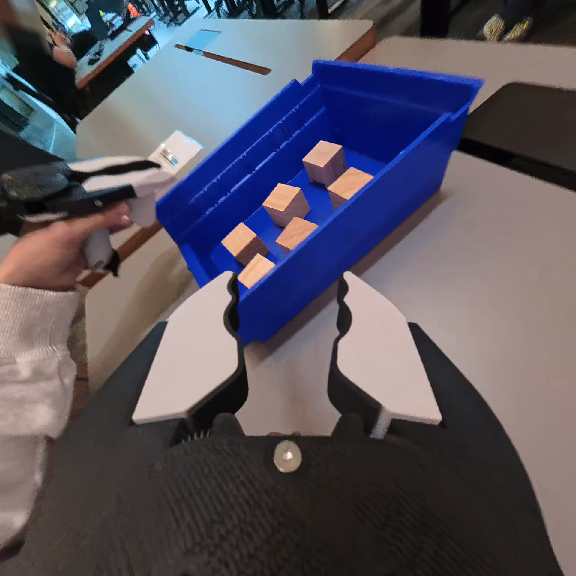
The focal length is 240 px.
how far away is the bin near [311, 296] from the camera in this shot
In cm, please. About 26.3 cm.
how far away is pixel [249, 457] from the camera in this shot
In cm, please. About 4.9 cm.
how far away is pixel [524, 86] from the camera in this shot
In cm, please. About 28.6 cm.
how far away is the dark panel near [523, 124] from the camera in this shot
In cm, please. About 26.6 cm.
